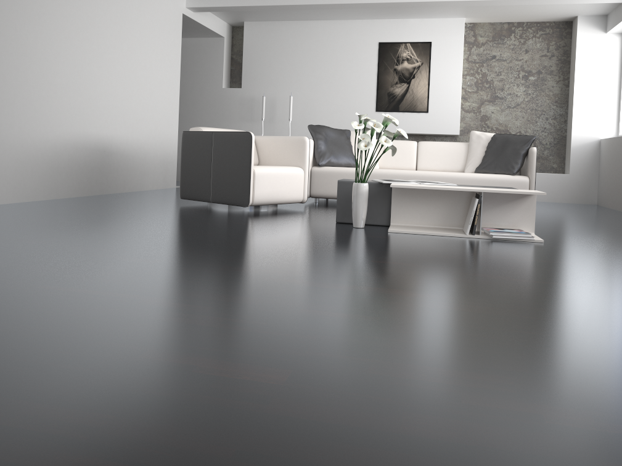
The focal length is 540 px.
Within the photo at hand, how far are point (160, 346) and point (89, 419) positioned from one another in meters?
0.37

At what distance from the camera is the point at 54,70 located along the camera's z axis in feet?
15.2

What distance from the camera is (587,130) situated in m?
7.09

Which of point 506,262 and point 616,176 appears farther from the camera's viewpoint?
point 616,176

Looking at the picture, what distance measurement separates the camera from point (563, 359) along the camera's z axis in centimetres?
140

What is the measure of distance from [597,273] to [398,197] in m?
1.55

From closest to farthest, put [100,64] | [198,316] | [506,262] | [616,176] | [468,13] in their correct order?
[198,316] < [506,262] < [100,64] < [616,176] < [468,13]

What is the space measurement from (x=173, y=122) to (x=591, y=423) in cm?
642

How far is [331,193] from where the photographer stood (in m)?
5.50

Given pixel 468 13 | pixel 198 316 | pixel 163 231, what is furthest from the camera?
pixel 468 13

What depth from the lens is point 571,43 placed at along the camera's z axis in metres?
7.23

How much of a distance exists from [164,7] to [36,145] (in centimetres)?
270

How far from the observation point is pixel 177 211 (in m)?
4.31

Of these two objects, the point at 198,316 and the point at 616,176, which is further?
the point at 616,176

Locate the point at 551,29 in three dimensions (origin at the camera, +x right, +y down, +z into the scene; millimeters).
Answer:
(3343, -2823, 7260)

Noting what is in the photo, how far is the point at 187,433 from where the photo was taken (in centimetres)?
97

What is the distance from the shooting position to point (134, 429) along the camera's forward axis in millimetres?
972

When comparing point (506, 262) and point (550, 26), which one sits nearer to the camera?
point (506, 262)

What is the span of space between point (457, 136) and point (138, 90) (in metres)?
4.44

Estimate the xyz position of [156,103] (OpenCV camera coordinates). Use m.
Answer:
(-1.85, -1.54, 6.37)

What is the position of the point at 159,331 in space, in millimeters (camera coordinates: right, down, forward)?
(-399, 258, 1475)

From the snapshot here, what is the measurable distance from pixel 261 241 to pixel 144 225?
88 centimetres

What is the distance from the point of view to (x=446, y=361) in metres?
1.35
